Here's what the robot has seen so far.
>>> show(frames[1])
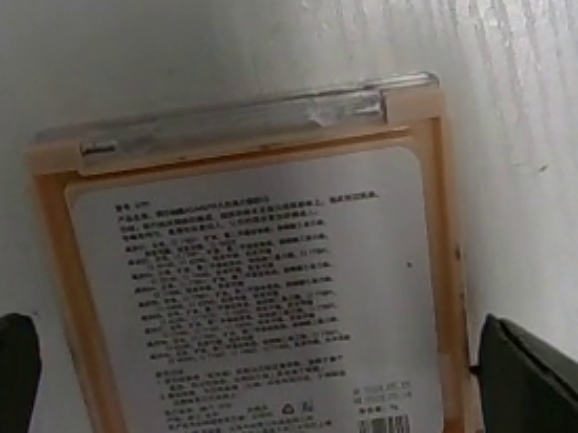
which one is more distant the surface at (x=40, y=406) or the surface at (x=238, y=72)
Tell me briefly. The more distant is the surface at (x=40, y=406).
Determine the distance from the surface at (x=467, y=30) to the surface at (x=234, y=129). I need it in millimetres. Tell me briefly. It's about 43 millimetres.
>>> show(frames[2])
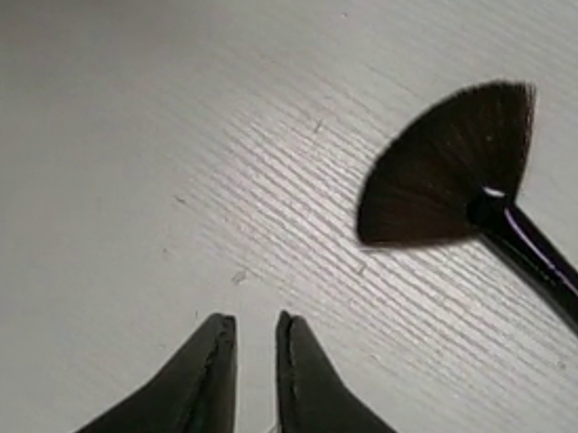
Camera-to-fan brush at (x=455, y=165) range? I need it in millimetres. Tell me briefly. About 306 millimetres.
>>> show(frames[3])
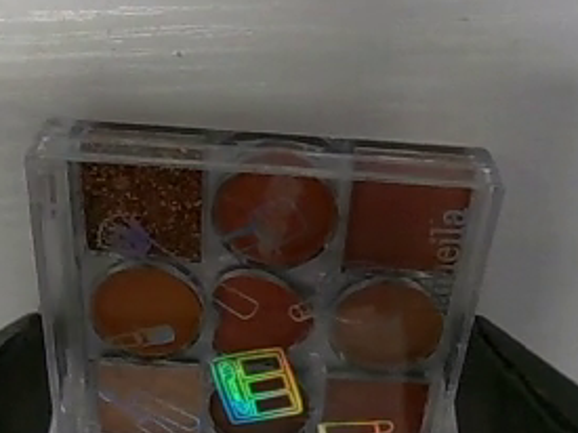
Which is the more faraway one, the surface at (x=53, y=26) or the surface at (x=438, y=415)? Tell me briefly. The surface at (x=438, y=415) is the farther one.
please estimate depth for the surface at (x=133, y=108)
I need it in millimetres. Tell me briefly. About 126 millimetres from the camera.
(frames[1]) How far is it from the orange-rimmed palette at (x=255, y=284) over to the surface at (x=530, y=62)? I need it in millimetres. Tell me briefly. Roughly 61 millimetres.
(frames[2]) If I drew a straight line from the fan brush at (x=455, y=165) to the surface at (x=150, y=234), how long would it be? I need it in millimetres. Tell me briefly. approx 122 millimetres
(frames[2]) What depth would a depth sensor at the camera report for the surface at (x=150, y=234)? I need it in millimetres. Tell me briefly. Estimated at 329 millimetres.
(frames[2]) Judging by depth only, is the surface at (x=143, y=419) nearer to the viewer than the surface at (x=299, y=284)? yes
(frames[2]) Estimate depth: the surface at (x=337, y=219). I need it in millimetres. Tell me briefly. Maybe 322 millimetres.
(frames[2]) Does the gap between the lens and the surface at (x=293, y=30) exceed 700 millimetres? no
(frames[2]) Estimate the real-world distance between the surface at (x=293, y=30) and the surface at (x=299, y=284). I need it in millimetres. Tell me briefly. I get 105 millimetres.
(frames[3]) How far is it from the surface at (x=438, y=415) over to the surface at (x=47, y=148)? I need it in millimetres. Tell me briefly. I'd say 83 millimetres.
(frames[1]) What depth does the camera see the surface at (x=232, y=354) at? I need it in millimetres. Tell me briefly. 150 millimetres.
